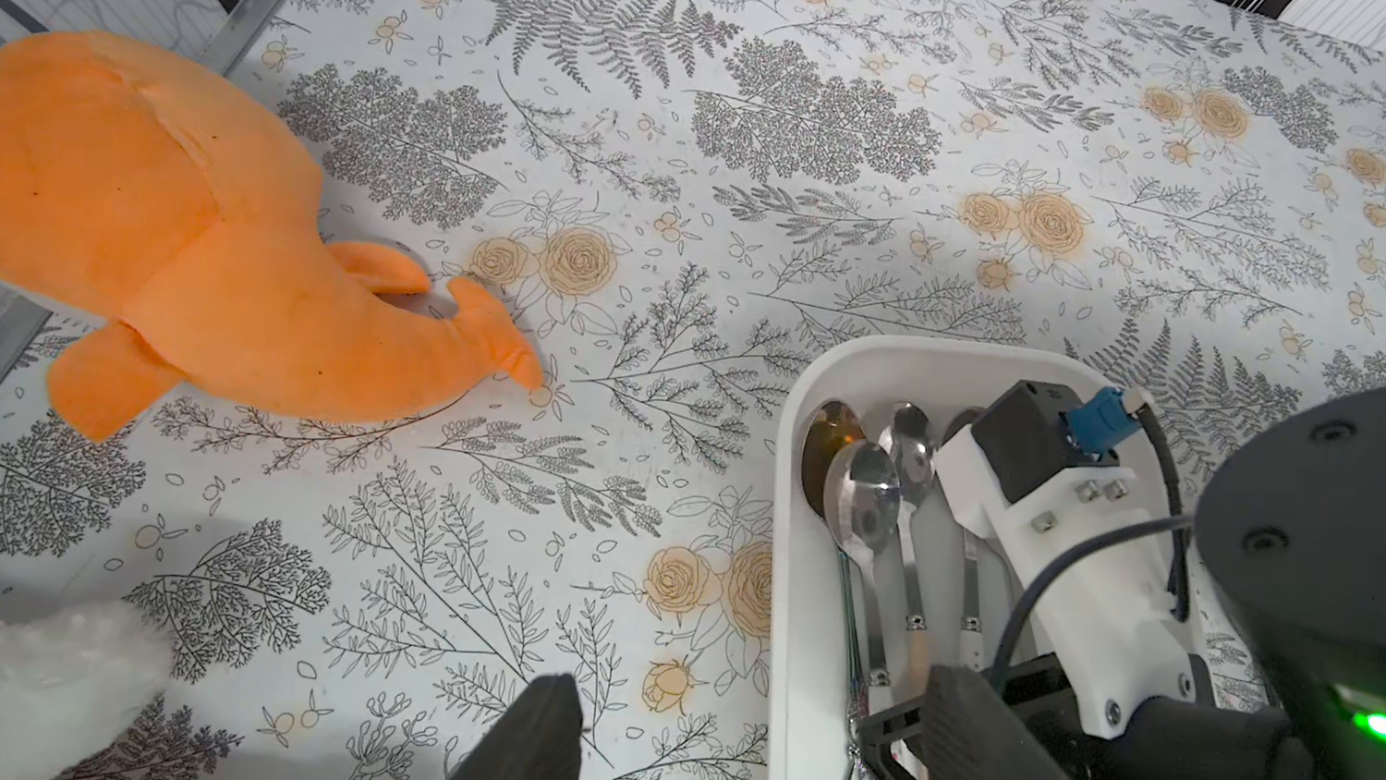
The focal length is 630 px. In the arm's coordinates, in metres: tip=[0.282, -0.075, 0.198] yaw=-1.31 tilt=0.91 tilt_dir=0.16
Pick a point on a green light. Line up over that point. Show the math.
Green light: at (1381, 725)
Spot straight below the gripper: (688, 668)
Gap right in the picture ≈ 0.092 m
Gap up in the picture ≈ -0.004 m
Picture right, in the arm's axes = (cos(yaw), sin(yaw)) = (cos(-1.31), sin(-1.31)) = (0.258, -0.966)
Picture up, in the arm's axes = (-sin(yaw), cos(yaw)) = (0.966, 0.258)
Move = gap right * picture right + gap up * picture up = 0.092 * (0.258, -0.966) + (-0.004) * (0.966, 0.258) = (0.020, -0.090) m
Goal = tip + move = (0.282, -0.075) + (0.020, -0.090) = (0.302, -0.165) m
Length of the move = sqrt(0.020^2 + (-0.090)^2) = 0.092 m
Lined up already (within 0.02 m)? 0.092 >= 0.02, so no
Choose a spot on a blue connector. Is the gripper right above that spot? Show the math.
Blue connector: at (1095, 424)
Spot straight below the gripper: (688, 668)
Gap right in the picture ≈ 0.121 m
Gap up in the picture ≈ 0.067 m
Picture right, in the arm's axes = (cos(yaw), sin(yaw)) = (cos(-1.31), sin(-1.31)) = (0.258, -0.966)
Picture up, in the arm's axes = (-sin(yaw), cos(yaw)) = (0.966, 0.258)
Move = gap right * picture right + gap up * picture up = 0.121 * (0.258, -0.966) + 0.067 * (0.966, 0.258) = (0.096, -0.100) m
Goal = tip + move = (0.282, -0.075) + (0.096, -0.100) = (0.378, -0.175) m
Length of the move = sqrt(0.096^2 + (-0.100)^2) = 0.139 m
Lined up (within 0.02 m)? 0.139 >= 0.02, so no
